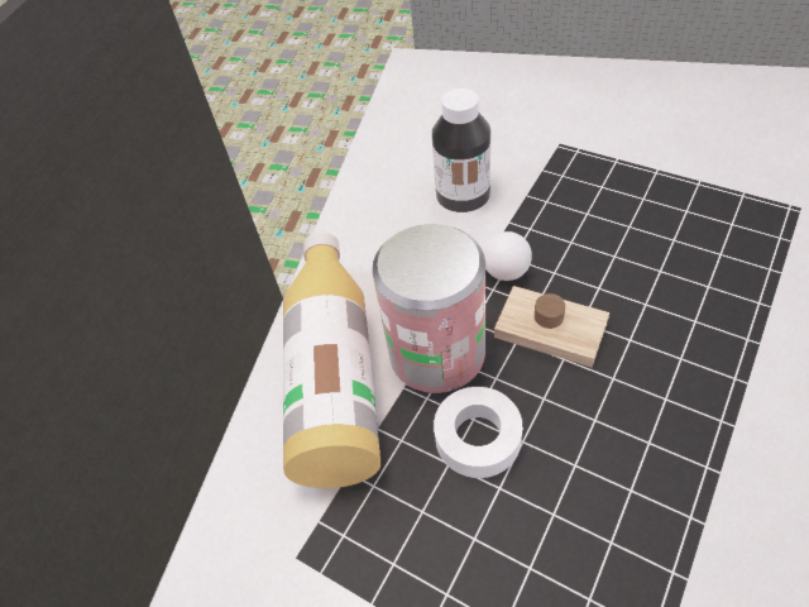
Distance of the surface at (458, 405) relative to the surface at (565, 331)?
about 10.5cm
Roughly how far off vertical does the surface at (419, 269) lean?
about 90°
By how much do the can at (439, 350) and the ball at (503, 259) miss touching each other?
about 4.3cm
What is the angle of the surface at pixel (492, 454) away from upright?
about 90°
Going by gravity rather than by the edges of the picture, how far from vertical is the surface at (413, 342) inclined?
about 0°
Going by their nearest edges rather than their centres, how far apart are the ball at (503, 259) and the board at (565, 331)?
about 0.6cm
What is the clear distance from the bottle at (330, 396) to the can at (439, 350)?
about 1.3cm
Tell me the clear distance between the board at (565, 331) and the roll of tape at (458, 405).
about 5.5cm
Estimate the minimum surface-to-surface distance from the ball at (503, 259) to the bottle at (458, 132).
about 5.9cm
